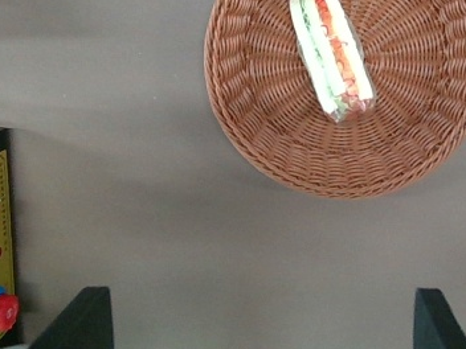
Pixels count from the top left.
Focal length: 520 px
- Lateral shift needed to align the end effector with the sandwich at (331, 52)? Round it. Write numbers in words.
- four centimetres right
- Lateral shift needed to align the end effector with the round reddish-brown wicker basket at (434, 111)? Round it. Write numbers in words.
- sixteen centimetres right
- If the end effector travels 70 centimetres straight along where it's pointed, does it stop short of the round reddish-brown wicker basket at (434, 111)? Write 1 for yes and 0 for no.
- 0
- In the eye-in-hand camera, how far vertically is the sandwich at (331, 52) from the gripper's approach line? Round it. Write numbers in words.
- seven centimetres up
